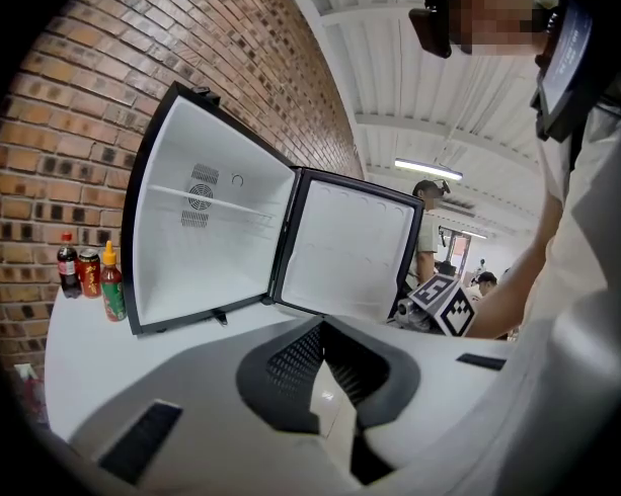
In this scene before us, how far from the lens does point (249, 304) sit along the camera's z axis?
47.2 cm

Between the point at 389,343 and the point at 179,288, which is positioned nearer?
the point at 389,343

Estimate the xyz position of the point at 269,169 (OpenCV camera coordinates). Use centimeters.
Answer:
(-13.0, -24.8, 43.9)

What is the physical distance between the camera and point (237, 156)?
1.203 ft

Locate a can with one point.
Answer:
(88,274)

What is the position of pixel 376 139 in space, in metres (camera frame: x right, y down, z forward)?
(1.069, -1.781, 2.020)

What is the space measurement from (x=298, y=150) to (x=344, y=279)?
36.61 inches

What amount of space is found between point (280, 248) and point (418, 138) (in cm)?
257.6

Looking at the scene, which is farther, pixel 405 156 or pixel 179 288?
pixel 405 156

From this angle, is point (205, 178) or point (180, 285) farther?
point (205, 178)

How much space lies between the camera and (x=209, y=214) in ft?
1.49

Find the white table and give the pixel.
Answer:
(85, 355)

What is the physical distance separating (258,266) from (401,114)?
2406 mm

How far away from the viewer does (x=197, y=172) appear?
37.1 centimetres

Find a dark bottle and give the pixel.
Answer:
(67,266)

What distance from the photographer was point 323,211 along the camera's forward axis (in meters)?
0.45

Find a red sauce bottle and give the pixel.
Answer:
[111, 285]

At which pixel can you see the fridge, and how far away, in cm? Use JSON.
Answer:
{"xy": [212, 237], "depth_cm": 48.6}

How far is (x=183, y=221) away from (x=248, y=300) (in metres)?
0.32

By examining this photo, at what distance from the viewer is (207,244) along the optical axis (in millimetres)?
475

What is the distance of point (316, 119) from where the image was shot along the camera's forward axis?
38.00 inches

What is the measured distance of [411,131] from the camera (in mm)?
1423
